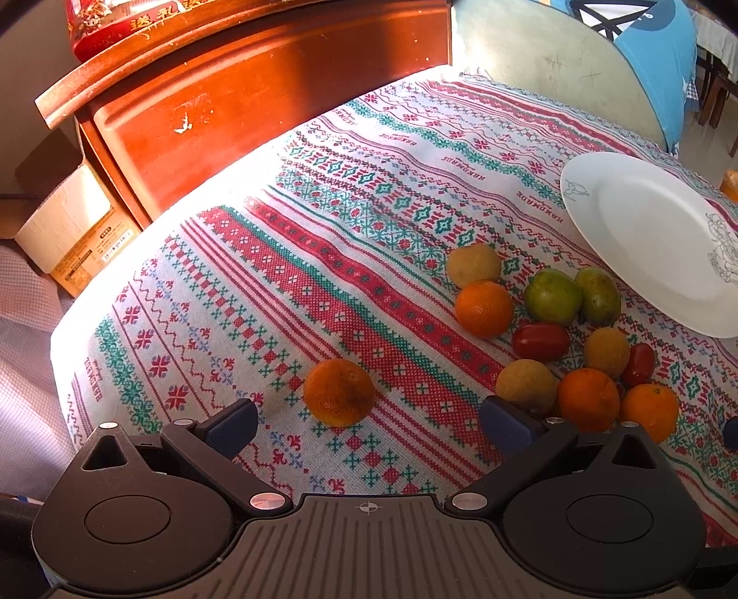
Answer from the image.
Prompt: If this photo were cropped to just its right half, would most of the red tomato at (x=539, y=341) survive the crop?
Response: yes

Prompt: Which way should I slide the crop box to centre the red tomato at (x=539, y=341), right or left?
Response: right

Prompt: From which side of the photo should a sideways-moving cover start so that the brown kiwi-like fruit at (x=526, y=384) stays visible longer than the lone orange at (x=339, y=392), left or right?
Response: left

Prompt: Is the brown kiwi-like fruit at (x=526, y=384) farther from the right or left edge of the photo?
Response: left

